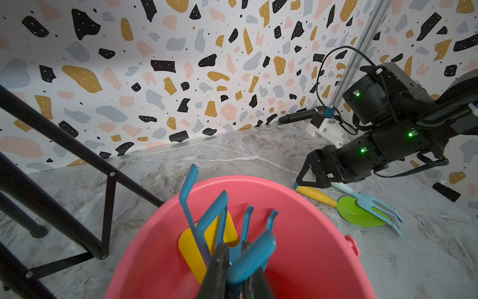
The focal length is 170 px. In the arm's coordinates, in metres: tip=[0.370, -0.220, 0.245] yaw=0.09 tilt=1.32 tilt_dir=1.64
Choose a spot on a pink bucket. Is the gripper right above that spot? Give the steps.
Pink bucket: at (314, 267)
Spot straight below the gripper: below the image
Gap right in the image ≈ 0.099 m
Gap up in the image ≈ 0.025 m
Image right, in the arm's axes = (cos(yaw), sin(yaw)) = (cos(0.09), sin(0.09)) = (0.996, 0.090)
Image up, in the arm's axes = (-sin(yaw), cos(yaw)) = (-0.090, 0.996)
Move = gap right · image right + gap up · image up = 0.099 · (0.996, 0.090) + 0.025 · (-0.090, 0.996) = (0.096, 0.034) m
Target = tip + move = (0.370, -0.220) + (0.096, 0.034) = (0.466, -0.186) m
Length of the move = √(0.096² + 0.034²) = 0.102 m
Lined up (within 0.02 m)? 0.102 ≥ 0.02, so no
